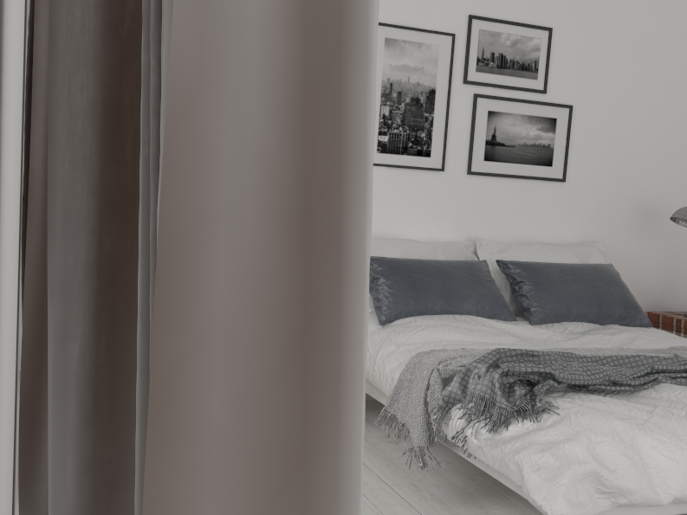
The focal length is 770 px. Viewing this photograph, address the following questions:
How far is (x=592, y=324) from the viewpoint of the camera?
14.3ft

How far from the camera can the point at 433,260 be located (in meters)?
4.24

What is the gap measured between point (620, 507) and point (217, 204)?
8.30ft

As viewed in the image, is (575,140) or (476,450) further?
(575,140)

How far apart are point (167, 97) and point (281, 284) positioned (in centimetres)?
9

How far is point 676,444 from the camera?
250cm

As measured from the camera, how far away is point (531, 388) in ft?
9.36

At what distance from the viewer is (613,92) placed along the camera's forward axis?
5091 mm

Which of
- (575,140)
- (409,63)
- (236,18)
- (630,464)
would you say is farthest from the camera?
(575,140)

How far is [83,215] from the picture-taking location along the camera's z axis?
67 centimetres

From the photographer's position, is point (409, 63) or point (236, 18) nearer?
point (236, 18)

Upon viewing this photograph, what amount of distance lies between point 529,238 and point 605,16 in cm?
150

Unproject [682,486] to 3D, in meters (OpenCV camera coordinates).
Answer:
(1.06, 0.72, 2.44)

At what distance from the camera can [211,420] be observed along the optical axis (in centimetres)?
27

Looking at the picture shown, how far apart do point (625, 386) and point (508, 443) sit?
0.69 m

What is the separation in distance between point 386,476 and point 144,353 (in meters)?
2.85

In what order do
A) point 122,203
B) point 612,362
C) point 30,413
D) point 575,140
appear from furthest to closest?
point 575,140 > point 612,362 > point 30,413 > point 122,203

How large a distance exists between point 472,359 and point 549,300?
1.37m

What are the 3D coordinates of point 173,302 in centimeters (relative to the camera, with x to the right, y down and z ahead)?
(-6, 1, 25)

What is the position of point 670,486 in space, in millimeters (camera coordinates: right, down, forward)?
(1024, 718, 2438)

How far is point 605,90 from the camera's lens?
506 cm

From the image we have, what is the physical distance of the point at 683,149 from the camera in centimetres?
536
